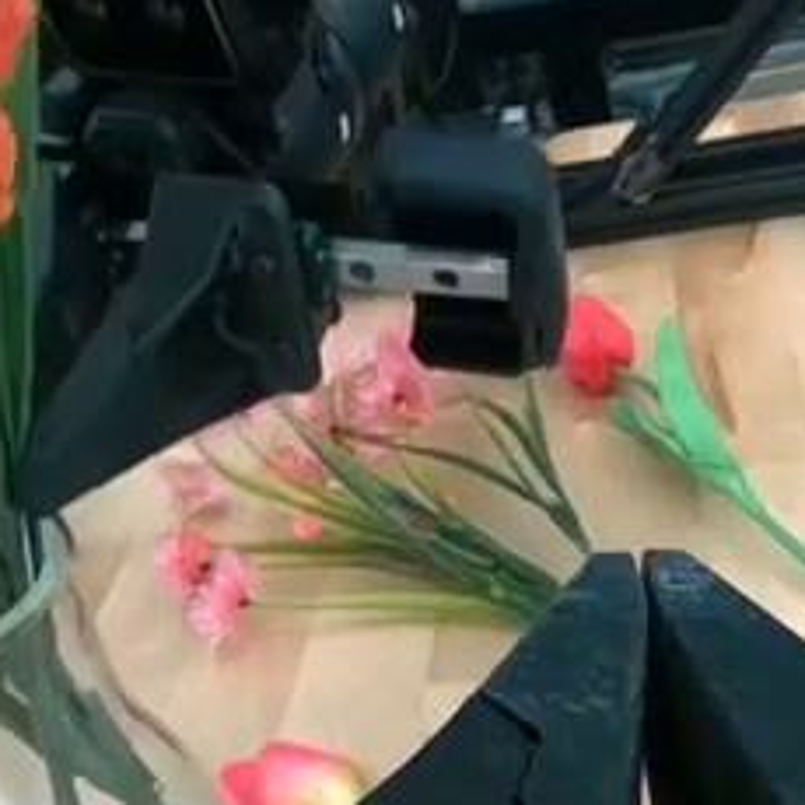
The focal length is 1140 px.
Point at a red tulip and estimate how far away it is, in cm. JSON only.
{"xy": [603, 344], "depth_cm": 48.2}
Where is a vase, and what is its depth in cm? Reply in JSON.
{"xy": [19, 701], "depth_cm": 20.7}
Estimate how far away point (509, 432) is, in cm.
47.2
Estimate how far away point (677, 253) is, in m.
0.59
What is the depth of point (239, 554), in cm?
45.0
